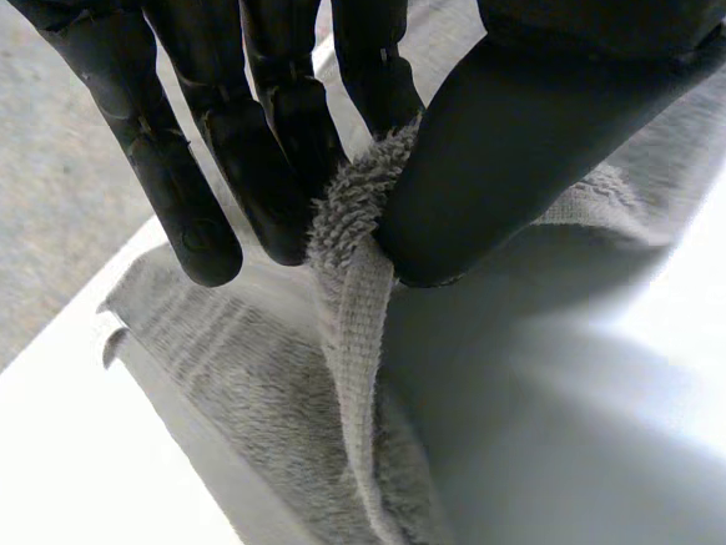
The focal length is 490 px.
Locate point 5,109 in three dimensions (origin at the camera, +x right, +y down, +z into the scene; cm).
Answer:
(-36.6, -16.7, 48.7)

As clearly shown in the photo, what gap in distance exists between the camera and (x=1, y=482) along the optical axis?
33.9 centimetres

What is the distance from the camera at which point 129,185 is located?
22.16 inches

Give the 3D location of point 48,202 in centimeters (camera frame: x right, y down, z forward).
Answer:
(-34.4, -7.6, 52.2)

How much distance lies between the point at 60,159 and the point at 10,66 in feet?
0.320

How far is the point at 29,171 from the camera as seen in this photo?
1.665 feet

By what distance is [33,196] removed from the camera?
0.513 m

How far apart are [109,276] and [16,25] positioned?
0.268 m

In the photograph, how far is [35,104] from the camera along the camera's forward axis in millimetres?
499

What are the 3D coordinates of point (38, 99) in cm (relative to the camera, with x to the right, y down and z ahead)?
(-34.2, -18.2, 50.0)

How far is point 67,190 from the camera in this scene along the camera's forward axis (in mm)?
530

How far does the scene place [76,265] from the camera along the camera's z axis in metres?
0.548

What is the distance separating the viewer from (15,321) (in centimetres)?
52.6

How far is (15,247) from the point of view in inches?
20.19
